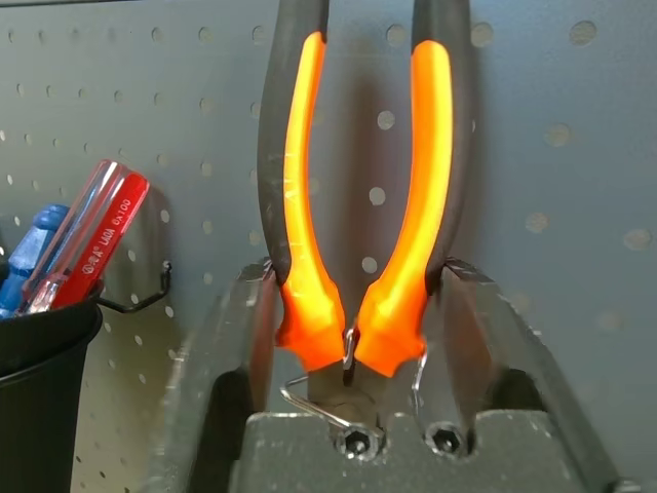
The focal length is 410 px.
Prompt: please estimate depth for the orange-and-black-handled pliers at x=429, y=169
Give it in centimetres. Reply in plain English.
Response: That's 11.4 cm.

Prompt: How do the spot at x=533, y=81 and the spot at x=78, y=216 compare, which is closer to the camera? Reply in plain English.
Response: It's the spot at x=533, y=81.

Prompt: The spot at x=132, y=311 vs the spot at x=543, y=272: is the first one nearer the camera? (Y/N)
Response: N.

Prompt: I'd like the distance from the camera to the spot at x=485, y=441. Give it in centimetres. Reply in plain English.
Response: It's roughly 6.7 cm from the lens.

Prompt: Could you estimate how far the spot at x=42, y=370 is from the camera in centimetres? Reply in plain English.
Response: Maybe 13.1 cm.

Prompt: How far from the camera would you say the spot at x=478, y=111 is in centimetres? Reply in plain English.
Response: 11.6 cm.

Prompt: How far is the spot at x=42, y=370 from the orange-and-black-handled pliers at x=429, y=169 in centimetres? Reply in plain English.
Response: About 13.8 cm apart.

